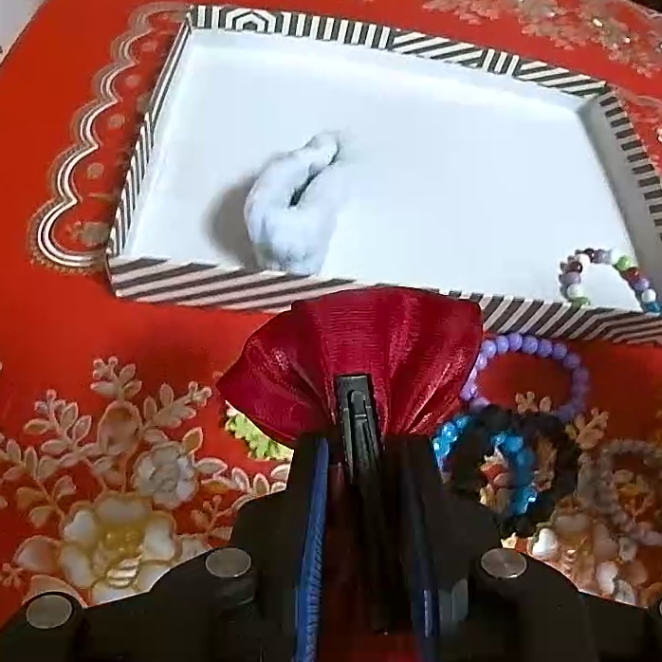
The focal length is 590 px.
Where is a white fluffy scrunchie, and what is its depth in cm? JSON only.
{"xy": [296, 197], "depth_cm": 27.1}
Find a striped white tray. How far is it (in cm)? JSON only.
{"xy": [195, 274], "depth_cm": 25.0}
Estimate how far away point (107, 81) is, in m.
0.349
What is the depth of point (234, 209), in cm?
30.8
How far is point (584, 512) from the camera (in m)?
0.260
